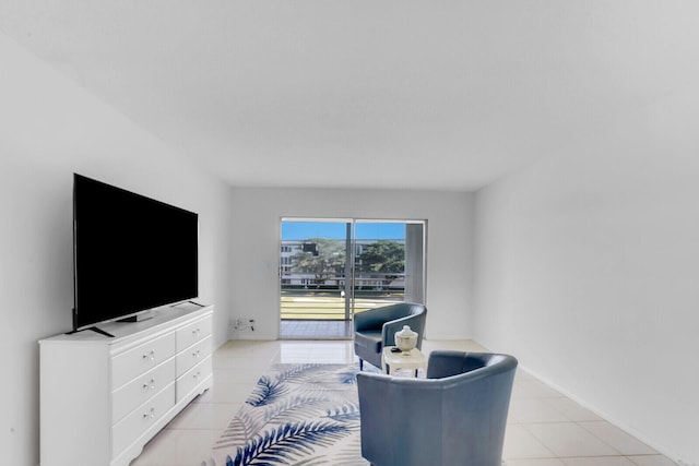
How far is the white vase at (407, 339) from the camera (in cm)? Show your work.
Edge pixels: (406, 325), (406, 353)
Real span ≈ 25.4 cm
Apparent span = 353 − 325 = 28 px
Focal length ≈ 380 px
Depth = focal length × real span ÷ apparent span = 380 × 25.4 ÷ 28 = 344.7 cm
